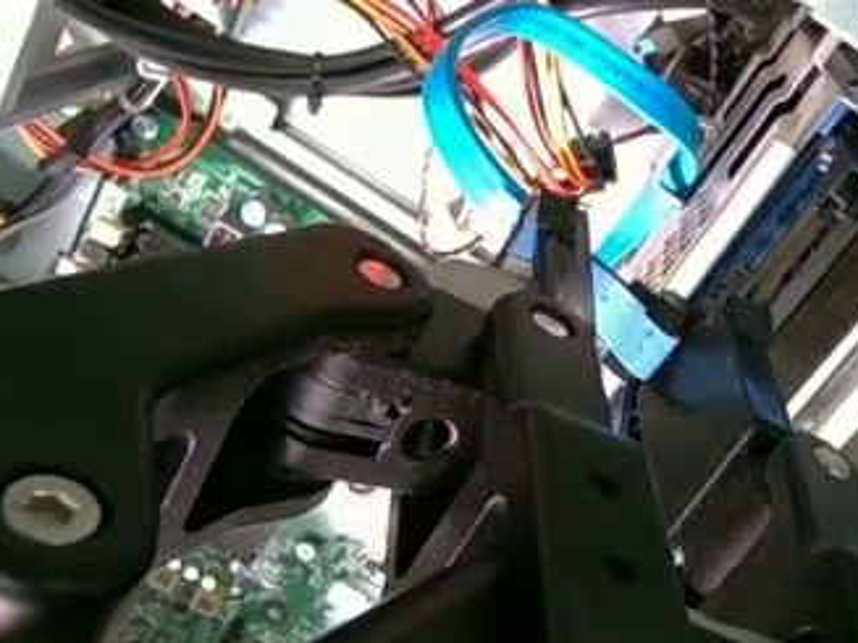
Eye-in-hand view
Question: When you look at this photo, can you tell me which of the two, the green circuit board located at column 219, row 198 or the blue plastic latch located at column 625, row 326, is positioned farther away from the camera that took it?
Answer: Between the green circuit board located at column 219, row 198 and the blue plastic latch located at column 625, row 326, the object deeper in the scene is the green circuit board.

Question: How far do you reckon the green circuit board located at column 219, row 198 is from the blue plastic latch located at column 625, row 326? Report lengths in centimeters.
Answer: The real-world distance between the green circuit board located at column 219, row 198 and the blue plastic latch located at column 625, row 326 is approximately 22 cm.

